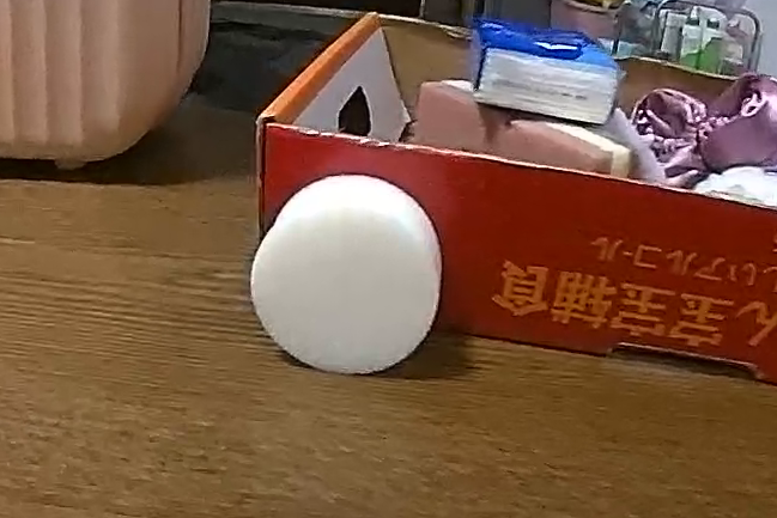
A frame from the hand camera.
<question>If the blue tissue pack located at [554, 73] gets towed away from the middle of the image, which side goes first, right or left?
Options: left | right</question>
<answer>right</answer>
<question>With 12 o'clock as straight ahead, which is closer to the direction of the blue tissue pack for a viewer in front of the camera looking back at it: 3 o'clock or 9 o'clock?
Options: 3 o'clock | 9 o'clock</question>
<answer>9 o'clock</answer>
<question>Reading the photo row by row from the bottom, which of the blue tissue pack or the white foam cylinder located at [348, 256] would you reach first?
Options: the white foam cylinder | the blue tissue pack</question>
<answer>the white foam cylinder</answer>
